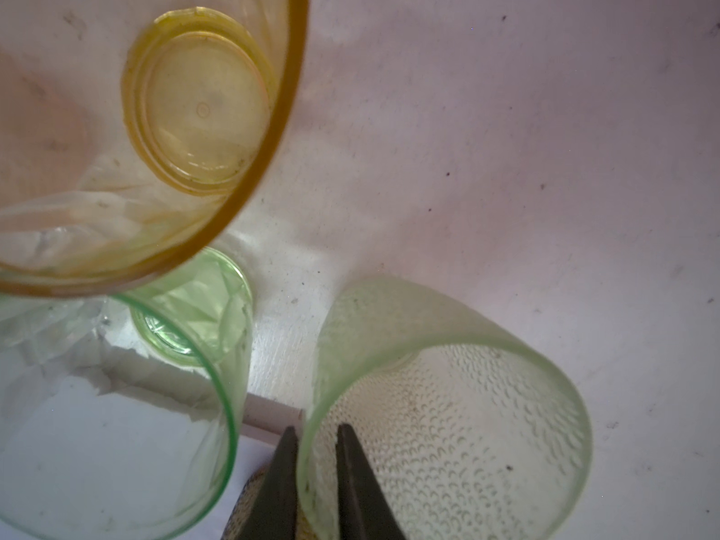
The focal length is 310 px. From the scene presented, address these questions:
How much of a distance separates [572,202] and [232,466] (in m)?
0.166

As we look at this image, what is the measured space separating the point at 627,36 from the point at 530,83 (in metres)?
0.038

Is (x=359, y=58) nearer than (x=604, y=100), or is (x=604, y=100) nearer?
(x=359, y=58)

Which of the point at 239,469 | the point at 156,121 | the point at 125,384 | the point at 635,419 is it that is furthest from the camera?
the point at 635,419

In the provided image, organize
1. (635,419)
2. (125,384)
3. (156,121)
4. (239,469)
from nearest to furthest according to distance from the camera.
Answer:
(156,121) < (125,384) < (239,469) < (635,419)

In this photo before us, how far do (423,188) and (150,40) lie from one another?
0.121 meters

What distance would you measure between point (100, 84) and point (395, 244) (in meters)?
0.137

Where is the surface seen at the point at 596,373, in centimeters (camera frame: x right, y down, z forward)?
(12.1, 5.1, 18.1)

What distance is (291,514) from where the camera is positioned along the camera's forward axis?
64 mm

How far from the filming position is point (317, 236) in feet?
0.451

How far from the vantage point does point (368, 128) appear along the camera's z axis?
0.423 feet

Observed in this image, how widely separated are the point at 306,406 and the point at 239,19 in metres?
0.166

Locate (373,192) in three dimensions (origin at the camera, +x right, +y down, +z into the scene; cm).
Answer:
(0.5, -3.2, 13.6)

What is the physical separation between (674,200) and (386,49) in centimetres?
14.3

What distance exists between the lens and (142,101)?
107 millimetres

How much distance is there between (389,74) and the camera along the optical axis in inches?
4.92

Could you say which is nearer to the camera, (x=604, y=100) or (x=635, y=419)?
(x=604, y=100)

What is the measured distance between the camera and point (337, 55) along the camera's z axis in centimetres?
12.0

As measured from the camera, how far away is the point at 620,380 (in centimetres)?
18.4

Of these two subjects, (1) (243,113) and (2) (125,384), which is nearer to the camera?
(1) (243,113)

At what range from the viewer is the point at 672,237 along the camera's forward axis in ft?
0.541

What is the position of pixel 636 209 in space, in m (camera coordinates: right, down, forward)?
(0.122, -0.025, 0.158)

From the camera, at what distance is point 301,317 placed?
147mm
